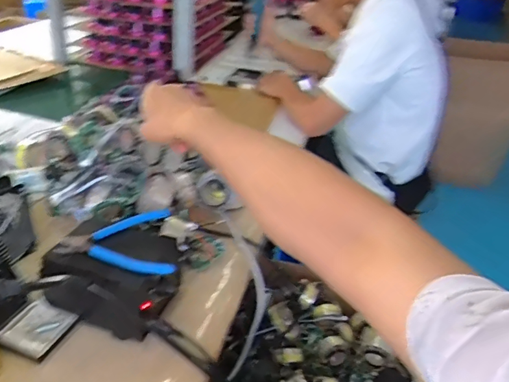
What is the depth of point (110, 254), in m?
0.564
